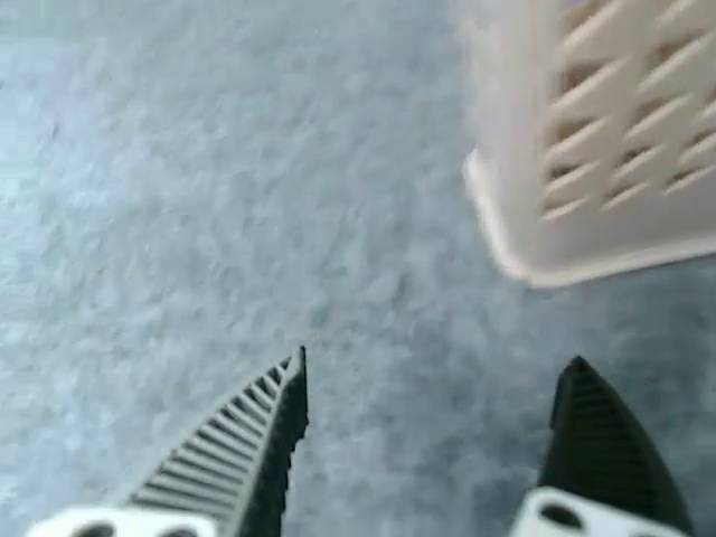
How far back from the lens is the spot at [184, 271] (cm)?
About 21.8cm.
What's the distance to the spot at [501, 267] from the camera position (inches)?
I'd estimate 7.1in.
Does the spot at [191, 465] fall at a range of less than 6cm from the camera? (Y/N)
N
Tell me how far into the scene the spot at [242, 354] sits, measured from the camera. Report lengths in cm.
About 19.4cm from the camera.
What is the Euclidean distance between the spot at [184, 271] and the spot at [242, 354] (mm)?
I get 50mm.
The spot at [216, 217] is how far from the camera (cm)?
The spot at [216, 217] sits about 22.6cm away.
